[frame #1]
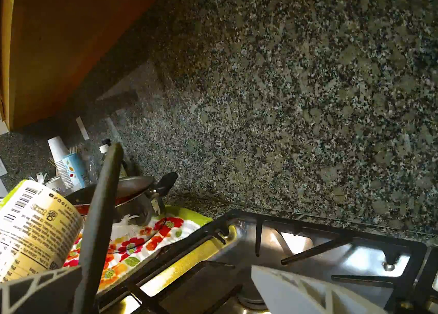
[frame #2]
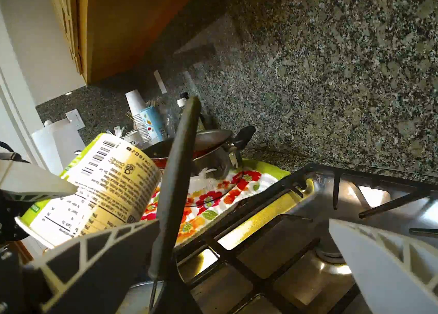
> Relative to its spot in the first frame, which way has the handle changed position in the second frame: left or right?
right
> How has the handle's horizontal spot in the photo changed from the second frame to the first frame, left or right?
left
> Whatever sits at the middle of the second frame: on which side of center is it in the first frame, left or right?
left
